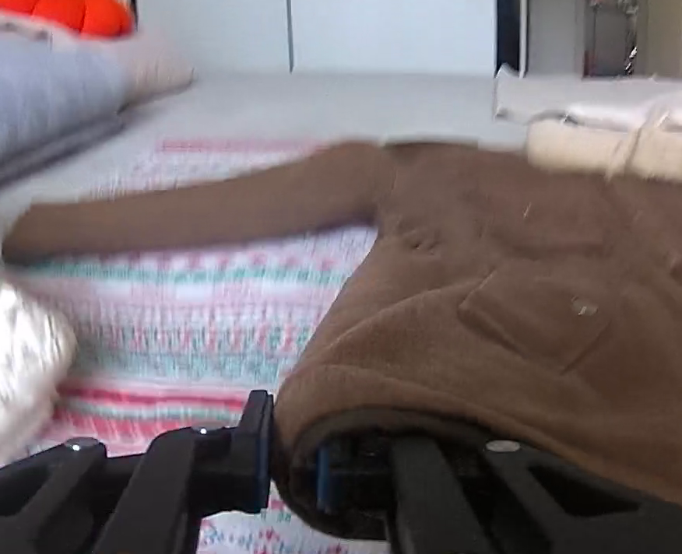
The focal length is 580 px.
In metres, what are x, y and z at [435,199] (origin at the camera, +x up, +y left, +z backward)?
(0.069, -0.085, -0.513)

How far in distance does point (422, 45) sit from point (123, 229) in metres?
2.000

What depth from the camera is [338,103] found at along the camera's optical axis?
3.643 ft

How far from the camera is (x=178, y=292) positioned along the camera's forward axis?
0.418 metres

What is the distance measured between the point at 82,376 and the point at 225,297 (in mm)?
116

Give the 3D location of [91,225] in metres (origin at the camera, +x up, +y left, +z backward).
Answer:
(0.048, 0.233, -0.505)

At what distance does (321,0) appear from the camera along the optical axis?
7.141 feet

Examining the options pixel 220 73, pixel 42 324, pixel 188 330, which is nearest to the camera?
pixel 42 324

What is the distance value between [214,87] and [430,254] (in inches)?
45.93

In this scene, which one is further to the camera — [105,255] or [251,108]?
[251,108]

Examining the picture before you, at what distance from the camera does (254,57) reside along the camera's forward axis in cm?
232.3

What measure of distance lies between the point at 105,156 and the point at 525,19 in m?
2.022

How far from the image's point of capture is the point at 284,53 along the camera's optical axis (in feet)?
7.534

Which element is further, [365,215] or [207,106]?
[207,106]

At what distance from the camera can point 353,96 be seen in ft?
3.862

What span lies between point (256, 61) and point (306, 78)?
1.006m

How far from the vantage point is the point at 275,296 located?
40.3 cm

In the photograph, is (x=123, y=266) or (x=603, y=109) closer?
(x=123, y=266)

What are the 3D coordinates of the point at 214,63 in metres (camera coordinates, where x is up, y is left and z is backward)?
(0.932, 0.540, -2.357)

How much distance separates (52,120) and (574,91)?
44.53 inches

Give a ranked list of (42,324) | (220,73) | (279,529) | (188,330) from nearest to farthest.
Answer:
1. (279,529)
2. (42,324)
3. (188,330)
4. (220,73)

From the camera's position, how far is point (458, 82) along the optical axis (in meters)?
1.370

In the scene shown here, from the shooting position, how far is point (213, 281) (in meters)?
0.429
